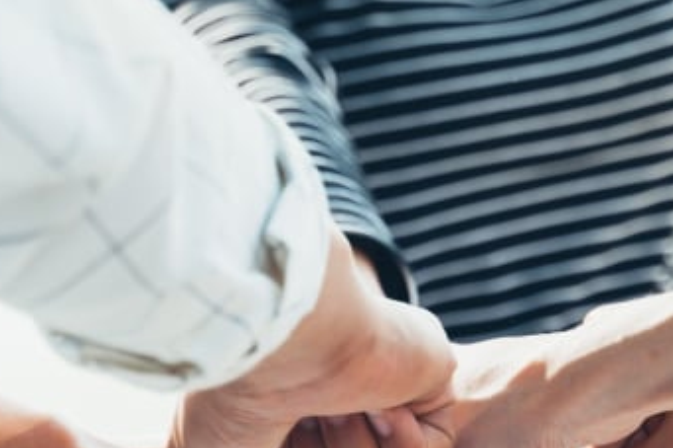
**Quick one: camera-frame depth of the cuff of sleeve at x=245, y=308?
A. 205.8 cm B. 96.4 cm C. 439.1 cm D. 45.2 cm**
B. 96.4 cm

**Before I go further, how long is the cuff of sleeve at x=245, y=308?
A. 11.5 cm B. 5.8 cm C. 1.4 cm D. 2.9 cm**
A. 11.5 cm

